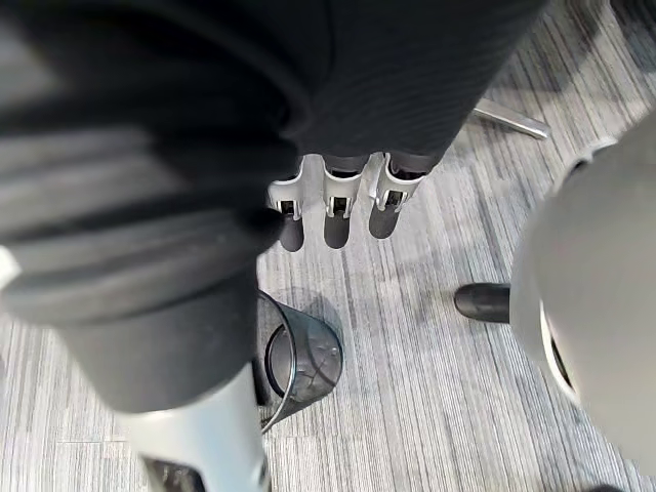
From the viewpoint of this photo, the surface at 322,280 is 68 cm away.
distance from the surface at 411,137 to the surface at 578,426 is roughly 62 cm
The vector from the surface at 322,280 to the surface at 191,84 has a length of 64 cm.
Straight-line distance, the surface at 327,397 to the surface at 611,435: 56 cm.
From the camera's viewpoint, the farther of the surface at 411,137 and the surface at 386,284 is the surface at 386,284.
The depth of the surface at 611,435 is 11 cm.
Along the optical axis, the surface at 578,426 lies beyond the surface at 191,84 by 43 cm.
